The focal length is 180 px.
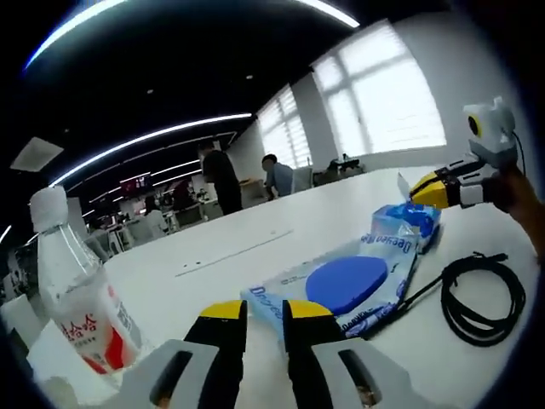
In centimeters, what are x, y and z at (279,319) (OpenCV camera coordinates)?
(0.9, 9.1, 14.1)

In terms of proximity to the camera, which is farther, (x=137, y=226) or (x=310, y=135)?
(x=310, y=135)

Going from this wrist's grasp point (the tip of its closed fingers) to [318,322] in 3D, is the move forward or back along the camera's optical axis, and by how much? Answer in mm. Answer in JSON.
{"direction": "back", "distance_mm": 45}

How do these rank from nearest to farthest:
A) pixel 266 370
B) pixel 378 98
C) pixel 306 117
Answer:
pixel 266 370 < pixel 378 98 < pixel 306 117

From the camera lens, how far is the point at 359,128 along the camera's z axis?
2.240 m

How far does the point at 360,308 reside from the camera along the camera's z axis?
13.6 cm

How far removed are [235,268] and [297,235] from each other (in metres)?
0.164

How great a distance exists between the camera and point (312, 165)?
11.231 ft

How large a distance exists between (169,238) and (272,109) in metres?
4.304

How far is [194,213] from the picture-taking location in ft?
8.871

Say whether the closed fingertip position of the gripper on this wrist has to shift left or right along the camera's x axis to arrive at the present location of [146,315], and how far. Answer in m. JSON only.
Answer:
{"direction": "left", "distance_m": 0.192}

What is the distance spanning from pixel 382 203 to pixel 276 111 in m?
4.219

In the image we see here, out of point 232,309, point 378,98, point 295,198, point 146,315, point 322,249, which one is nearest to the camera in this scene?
point 232,309

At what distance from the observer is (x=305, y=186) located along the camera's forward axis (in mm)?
2448

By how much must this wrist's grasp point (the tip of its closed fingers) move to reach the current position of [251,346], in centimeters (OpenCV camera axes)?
(-1.5, 7.6, 1.7)

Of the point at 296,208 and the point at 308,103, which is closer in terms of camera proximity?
the point at 296,208

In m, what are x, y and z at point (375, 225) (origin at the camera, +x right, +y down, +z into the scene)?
(0.172, 0.015, 0.256)

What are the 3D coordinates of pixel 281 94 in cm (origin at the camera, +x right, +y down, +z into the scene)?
(27.6, -281.8, 348.0)

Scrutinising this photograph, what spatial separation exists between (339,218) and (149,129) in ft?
16.433

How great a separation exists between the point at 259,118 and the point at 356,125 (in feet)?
10.501

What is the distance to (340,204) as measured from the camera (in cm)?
57.4

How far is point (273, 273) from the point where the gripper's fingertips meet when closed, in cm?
15.4

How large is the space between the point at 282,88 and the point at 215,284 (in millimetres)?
4358

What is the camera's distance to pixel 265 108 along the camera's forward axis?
4.243 meters

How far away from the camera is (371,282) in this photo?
0.160m

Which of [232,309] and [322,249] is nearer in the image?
[232,309]

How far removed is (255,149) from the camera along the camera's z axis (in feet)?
17.462
